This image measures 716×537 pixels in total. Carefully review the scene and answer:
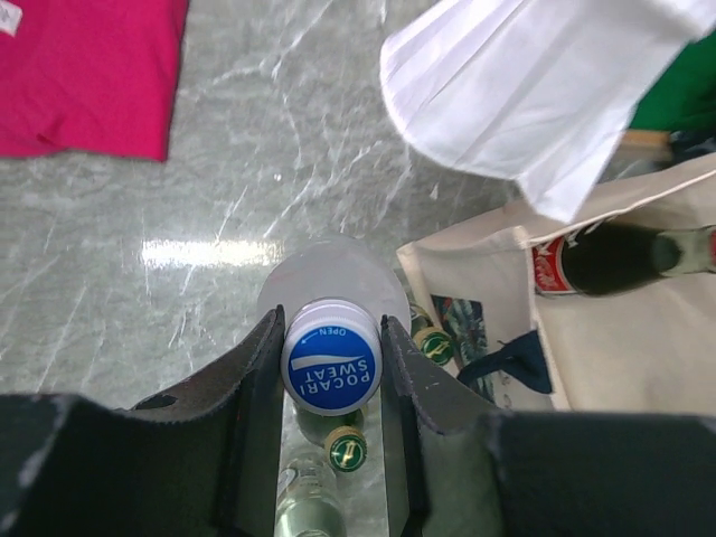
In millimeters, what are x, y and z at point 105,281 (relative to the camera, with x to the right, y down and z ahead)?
(-256, 10, 444)

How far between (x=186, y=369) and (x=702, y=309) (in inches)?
18.18

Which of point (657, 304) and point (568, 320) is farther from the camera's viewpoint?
point (568, 320)

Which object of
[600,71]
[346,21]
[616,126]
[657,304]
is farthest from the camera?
[346,21]

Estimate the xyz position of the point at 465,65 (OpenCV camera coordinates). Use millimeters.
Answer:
(48, -90, 191)

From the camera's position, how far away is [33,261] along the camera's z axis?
0.434 m

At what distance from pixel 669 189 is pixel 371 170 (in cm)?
29.8

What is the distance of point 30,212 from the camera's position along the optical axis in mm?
435

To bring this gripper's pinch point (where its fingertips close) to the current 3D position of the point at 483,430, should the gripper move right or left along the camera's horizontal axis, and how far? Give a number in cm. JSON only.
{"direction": "right", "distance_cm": 1.6}

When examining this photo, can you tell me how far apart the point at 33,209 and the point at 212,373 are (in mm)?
460

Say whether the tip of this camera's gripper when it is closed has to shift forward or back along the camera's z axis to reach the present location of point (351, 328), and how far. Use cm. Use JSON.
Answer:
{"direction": "back", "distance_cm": 2.6}

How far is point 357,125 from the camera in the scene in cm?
49.2

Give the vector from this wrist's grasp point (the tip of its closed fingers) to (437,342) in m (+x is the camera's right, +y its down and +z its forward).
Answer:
(0.062, 0.032, 0.152)

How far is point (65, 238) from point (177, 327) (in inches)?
5.62

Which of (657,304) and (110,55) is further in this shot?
(110,55)

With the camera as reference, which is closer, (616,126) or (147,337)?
(616,126)

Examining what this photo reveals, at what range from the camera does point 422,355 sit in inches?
4.00

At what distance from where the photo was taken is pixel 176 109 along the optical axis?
461 mm

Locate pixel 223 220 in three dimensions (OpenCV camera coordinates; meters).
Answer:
(-0.142, -0.053, 0.465)

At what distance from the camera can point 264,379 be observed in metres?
0.089

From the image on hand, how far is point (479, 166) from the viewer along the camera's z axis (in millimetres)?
225

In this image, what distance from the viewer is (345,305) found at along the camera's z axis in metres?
0.129

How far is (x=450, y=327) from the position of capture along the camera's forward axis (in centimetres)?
41.6

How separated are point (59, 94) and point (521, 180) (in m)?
0.445

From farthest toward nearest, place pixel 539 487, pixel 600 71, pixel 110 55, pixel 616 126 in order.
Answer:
pixel 110 55, pixel 616 126, pixel 600 71, pixel 539 487

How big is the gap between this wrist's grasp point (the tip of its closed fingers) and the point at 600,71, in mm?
138

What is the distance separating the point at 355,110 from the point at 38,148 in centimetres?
32.4
